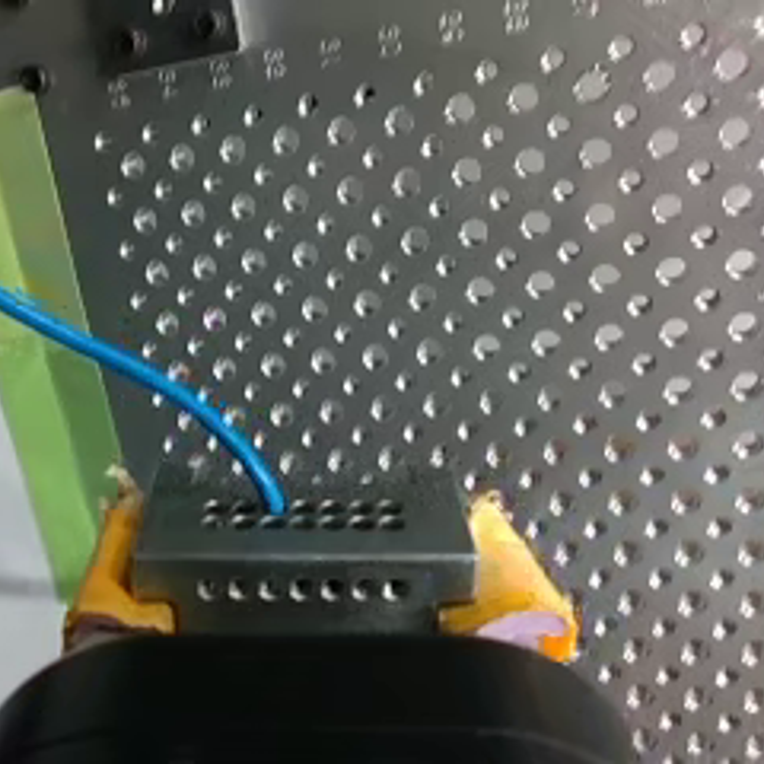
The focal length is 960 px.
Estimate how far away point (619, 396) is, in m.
0.326
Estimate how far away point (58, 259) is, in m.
0.374
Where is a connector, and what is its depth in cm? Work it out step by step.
Location: (304, 542)
Opposite edges: (138, 545), (472, 545)
Apparent span = 472 - 138 = 334 px
True span: about 4.0 cm
Depth = focal length * true span / apparent span = 960 * 4.0 / 334 = 11.5 cm
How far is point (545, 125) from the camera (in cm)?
30.2
